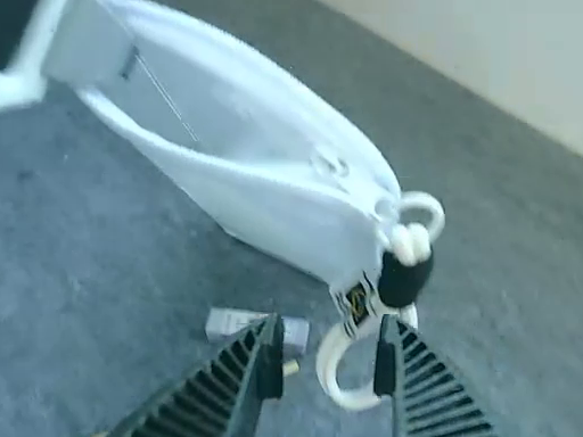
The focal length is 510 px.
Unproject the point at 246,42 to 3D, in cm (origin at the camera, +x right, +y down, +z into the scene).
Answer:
(-4.2, -16.7, 49.6)

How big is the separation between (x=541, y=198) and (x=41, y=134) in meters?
0.386

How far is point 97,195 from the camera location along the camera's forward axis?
1.208 ft

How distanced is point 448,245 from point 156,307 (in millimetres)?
202

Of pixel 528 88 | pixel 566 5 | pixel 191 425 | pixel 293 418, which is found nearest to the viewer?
pixel 191 425

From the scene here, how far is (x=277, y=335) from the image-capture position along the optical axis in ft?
0.402

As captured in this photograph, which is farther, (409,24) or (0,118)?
(409,24)

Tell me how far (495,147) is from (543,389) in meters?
0.209

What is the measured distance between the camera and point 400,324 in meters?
0.120

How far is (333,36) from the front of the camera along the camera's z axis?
514 mm

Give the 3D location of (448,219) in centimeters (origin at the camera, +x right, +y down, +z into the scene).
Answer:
(11.7, 0.0, 37.7)

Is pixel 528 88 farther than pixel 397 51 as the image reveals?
No

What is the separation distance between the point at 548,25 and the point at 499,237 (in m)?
0.176

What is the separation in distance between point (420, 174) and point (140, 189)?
0.696 feet

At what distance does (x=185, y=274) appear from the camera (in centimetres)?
33.4

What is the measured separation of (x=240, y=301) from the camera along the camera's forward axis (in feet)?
1.066

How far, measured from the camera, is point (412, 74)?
48.5 cm

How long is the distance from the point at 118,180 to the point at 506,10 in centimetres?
33.3

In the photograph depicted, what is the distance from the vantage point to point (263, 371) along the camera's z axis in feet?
0.380

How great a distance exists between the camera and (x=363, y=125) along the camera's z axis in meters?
0.434

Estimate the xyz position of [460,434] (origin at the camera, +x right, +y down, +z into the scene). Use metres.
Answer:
(0.029, 0.037, 0.085)

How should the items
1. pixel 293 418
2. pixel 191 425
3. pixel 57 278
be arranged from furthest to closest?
pixel 57 278, pixel 293 418, pixel 191 425

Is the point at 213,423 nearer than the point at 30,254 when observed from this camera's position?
Yes
